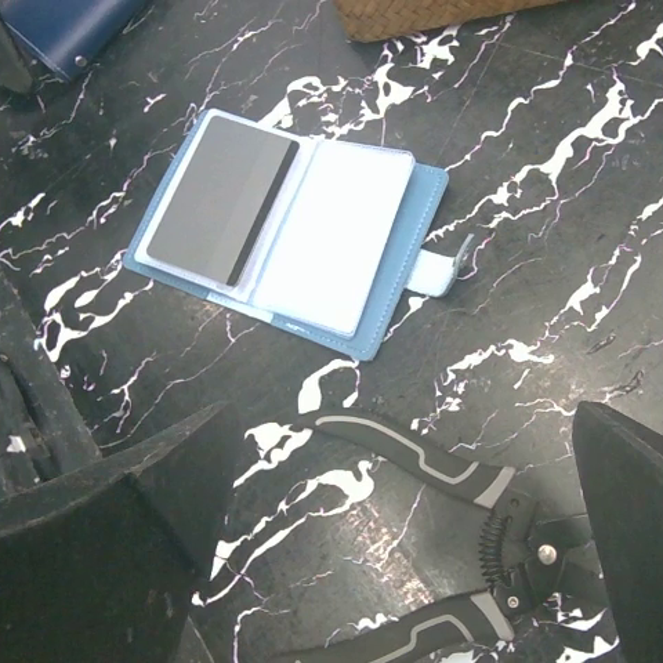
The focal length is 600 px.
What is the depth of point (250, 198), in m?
0.313
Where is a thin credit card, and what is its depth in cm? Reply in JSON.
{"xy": [203, 241], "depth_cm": 31.0}
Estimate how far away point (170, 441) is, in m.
0.112
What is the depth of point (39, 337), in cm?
33.6
